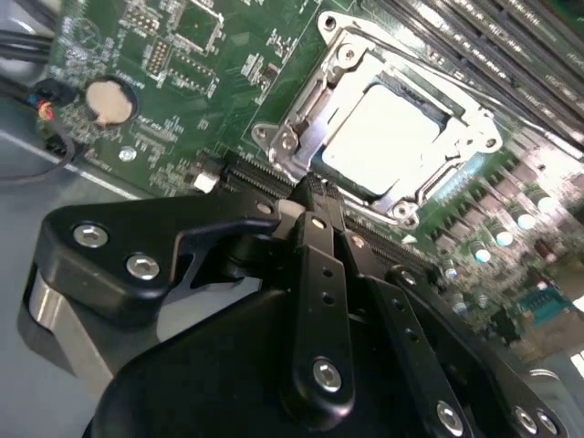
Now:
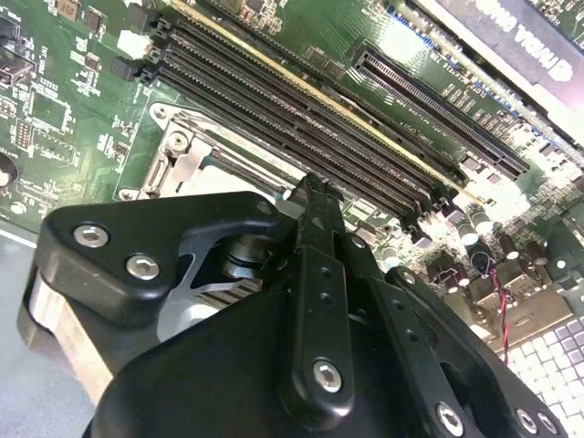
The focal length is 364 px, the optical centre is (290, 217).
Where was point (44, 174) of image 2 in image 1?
[169, 109]
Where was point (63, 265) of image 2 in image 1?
on the gripper
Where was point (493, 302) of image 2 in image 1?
out of view
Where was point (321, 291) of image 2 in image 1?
on the gripper
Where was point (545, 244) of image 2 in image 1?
out of view
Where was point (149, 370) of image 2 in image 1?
on the gripper
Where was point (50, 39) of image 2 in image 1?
out of view
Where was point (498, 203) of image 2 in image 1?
out of view
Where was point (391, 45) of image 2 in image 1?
out of view
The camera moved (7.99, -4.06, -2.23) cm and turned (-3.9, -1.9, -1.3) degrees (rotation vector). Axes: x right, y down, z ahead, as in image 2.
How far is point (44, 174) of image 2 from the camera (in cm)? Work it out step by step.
In image 1: (169, 109)
Lens distortion: small
With the camera's turn undone = (169, 109) rotated by (3.9, 1.9, 1.3) degrees = (182, 80)
Parallax in x = 182 - 44 = 138 px
Pixels from centre = 182 - 290 = -108 px
Depth = (focal length * move right - pixels from centre * move ahead) / parallax = (364 * 7.99 - (-108) * (-2.23)) / 138 = (2908.36 - 240.84) / 138 = 2667.52 / 138 = 19.3 cm
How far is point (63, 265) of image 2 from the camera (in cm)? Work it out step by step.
In image 1: it moves with the camera, so can't triangulate
Depth: about 6.5 cm
